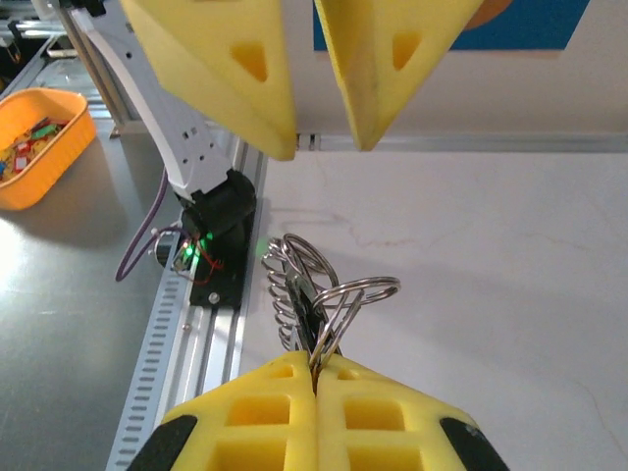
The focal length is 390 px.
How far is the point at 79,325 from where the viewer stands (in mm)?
505

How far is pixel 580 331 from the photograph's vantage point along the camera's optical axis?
48.5 centimetres

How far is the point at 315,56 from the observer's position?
651mm

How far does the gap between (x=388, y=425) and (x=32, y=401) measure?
535 mm

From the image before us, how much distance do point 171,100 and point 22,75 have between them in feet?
2.430

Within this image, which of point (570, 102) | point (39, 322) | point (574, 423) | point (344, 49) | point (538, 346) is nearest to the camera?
point (344, 49)

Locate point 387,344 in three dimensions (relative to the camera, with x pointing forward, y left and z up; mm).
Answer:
(480, -93, -136)

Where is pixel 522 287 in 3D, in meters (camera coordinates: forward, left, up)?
(0.523, -0.287, -0.070)

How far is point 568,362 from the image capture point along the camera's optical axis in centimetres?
46.2

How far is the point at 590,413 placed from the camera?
428 mm

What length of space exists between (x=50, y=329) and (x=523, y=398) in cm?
59.4

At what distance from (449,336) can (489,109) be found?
1.549 ft

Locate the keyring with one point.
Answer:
(312, 280)

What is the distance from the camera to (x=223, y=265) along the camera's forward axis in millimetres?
537

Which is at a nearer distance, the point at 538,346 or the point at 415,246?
the point at 538,346

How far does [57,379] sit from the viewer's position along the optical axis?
0.464m

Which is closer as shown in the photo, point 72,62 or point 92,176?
point 92,176

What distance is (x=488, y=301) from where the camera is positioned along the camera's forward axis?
51.1cm
